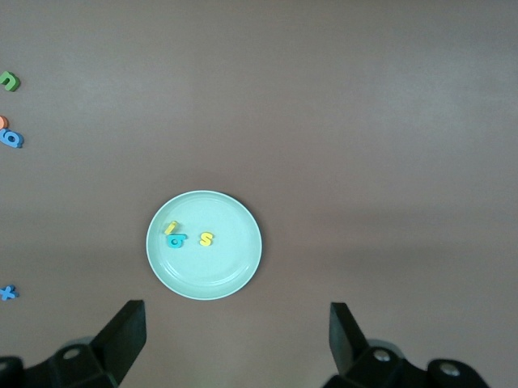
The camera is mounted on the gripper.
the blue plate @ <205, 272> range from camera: 57.0 centimetres
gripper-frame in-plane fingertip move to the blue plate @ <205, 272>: 8.6 centimetres left and 12.8 centimetres down
